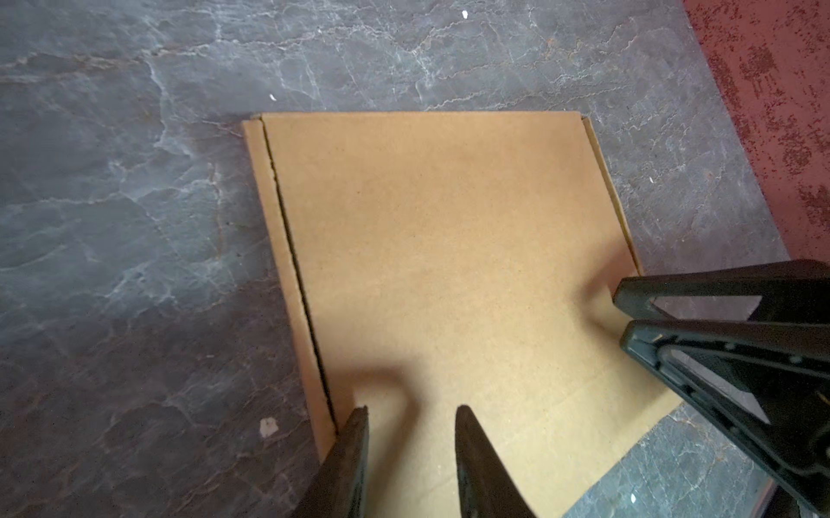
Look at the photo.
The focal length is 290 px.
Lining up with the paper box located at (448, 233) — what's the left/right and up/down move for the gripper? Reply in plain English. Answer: You point straight at the paper box located at (448, 233) after moving 1.8 centimeters to the right and 3.8 centimeters up.
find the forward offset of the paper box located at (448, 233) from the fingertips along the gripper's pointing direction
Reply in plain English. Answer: The remaining forward travel before the fingers are even with the paper box located at (448, 233) is 6.0 centimeters.
